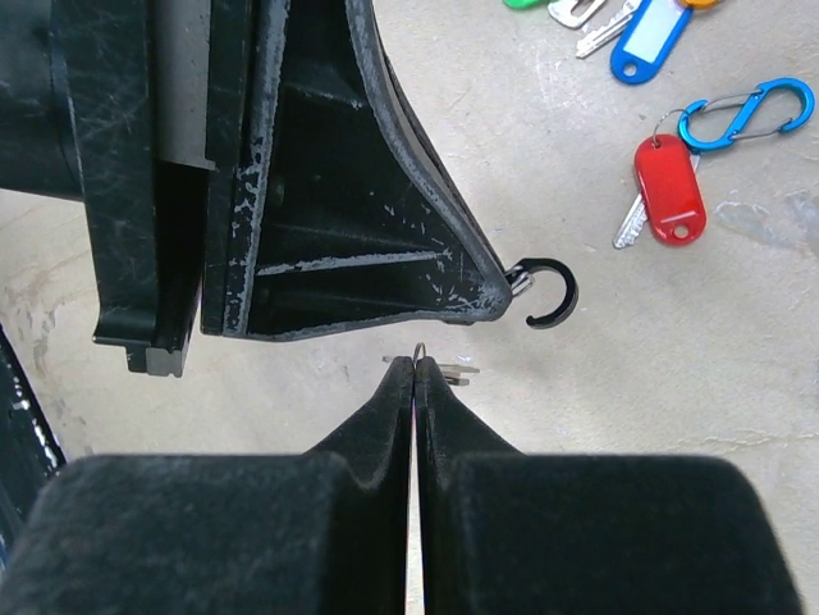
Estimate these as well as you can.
- Estimate the distance that separates the red-tagged key near (667, 176) and the blue clip near (800, 89). Reply in plain English.
- The distance of the red-tagged key near (667, 176) from the blue clip near (800, 89) is about 6.0cm.
- What would a ruler say the red-tagged key near (667, 176) is, lengthwise? Reply in plain English.
- Measured along its longest side, the red-tagged key near (667, 176) is about 4.9cm.
- how far away is the blue clip near (800, 89) from the camera in this shot
Reply in plain English.
- The camera's distance to the blue clip near (800, 89) comes out to 20.4cm.
